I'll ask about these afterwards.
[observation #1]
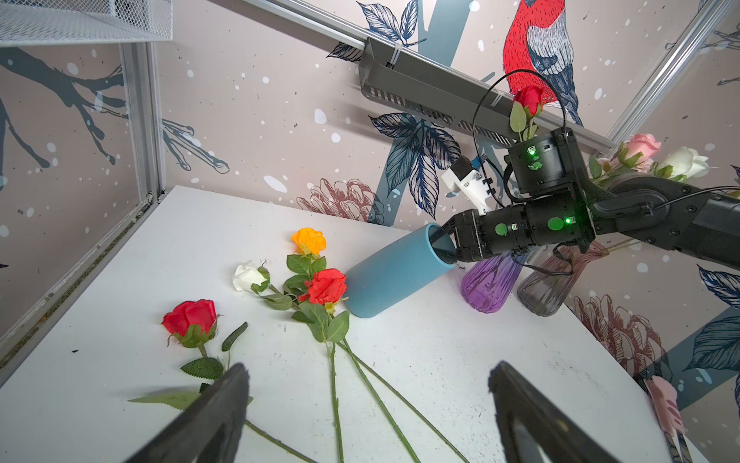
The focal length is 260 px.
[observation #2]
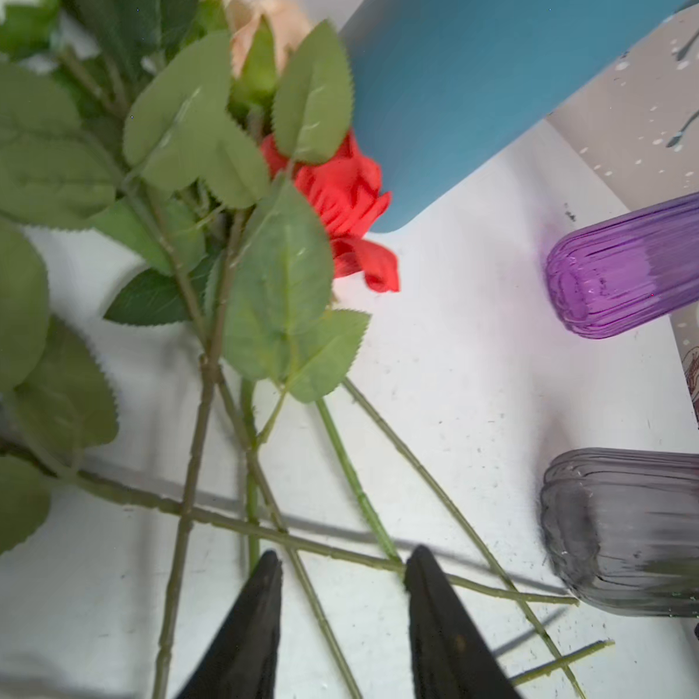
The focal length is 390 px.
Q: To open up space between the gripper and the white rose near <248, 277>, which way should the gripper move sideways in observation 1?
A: right
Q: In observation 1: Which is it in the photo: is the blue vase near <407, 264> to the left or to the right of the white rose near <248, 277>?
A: right
